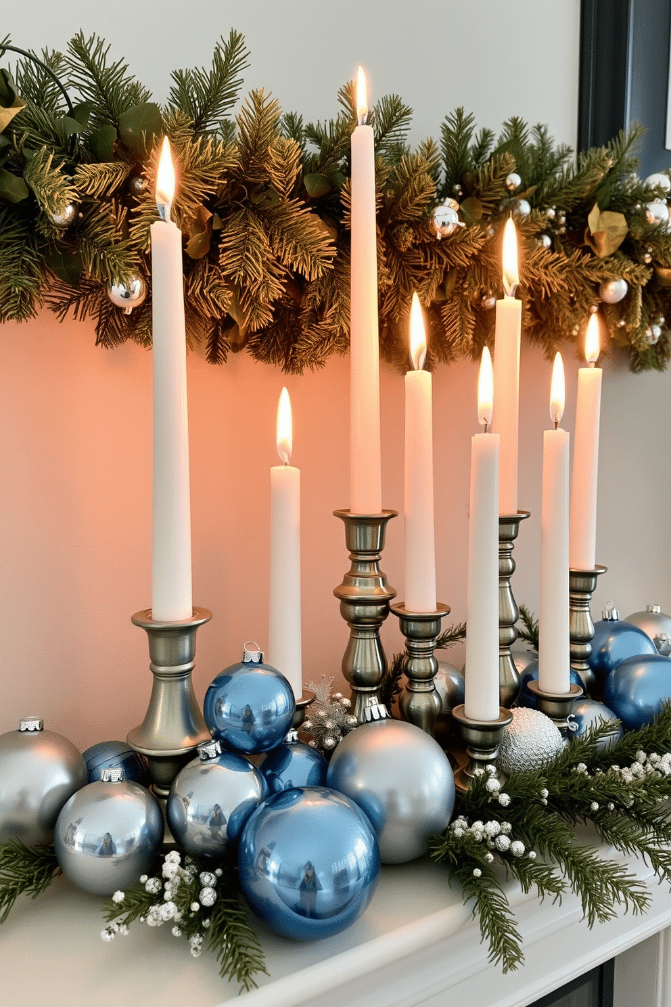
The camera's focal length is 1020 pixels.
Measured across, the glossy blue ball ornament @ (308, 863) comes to 8.2 cm.
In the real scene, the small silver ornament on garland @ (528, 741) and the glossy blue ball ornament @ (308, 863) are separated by 21.4 cm, point to point.
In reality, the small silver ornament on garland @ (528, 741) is 4.8 cm wide.
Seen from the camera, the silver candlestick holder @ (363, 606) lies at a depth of 71.5 cm.
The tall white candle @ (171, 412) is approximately 2.0 cm in width.
